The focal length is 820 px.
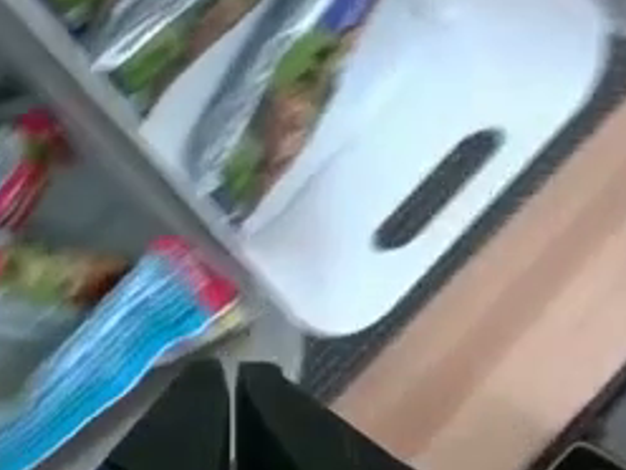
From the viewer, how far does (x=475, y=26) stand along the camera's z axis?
0.317m

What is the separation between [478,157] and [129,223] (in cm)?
12.2

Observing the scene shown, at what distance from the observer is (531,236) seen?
405 millimetres

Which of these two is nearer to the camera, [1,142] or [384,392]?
[1,142]

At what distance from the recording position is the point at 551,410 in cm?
44.2

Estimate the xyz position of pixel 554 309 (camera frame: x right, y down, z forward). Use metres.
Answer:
(0.113, 0.036, 0.424)

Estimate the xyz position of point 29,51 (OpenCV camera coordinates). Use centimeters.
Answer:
(-7.7, -5.0, 21.3)

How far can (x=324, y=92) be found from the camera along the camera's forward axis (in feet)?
0.993

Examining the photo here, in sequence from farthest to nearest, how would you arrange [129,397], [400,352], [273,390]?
[400,352], [129,397], [273,390]

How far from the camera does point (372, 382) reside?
0.376 meters

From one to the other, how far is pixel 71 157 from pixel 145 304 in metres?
0.057

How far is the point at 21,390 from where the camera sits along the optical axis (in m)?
0.257

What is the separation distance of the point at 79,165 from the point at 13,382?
3.10 inches

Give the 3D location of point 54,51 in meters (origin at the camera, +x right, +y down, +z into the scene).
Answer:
(-0.063, -0.045, 0.193)

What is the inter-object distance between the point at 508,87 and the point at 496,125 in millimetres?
15

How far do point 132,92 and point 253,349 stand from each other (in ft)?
0.300

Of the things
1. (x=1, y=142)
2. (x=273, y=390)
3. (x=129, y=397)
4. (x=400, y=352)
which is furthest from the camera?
(x=400, y=352)

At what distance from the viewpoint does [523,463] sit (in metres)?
0.441

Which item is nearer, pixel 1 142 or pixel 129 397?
pixel 1 142

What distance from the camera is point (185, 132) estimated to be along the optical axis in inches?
11.58

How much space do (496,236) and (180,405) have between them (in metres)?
0.321

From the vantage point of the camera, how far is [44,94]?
0.793 feet

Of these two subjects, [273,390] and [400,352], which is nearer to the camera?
[273,390]
